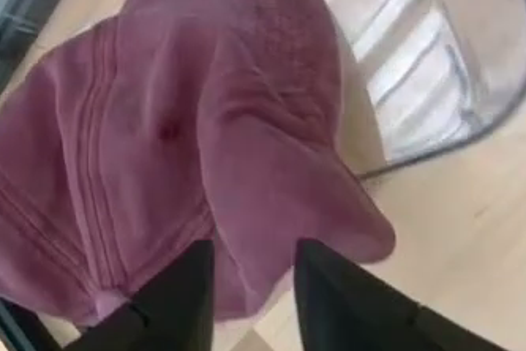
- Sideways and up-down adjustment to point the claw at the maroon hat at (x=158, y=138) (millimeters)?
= left 23 and up 6
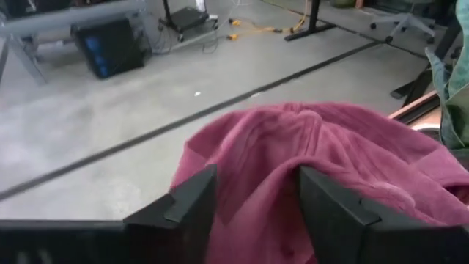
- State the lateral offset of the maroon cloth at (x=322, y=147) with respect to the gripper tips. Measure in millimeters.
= right 32
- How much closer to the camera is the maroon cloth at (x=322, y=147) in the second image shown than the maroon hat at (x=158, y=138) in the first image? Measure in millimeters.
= 66
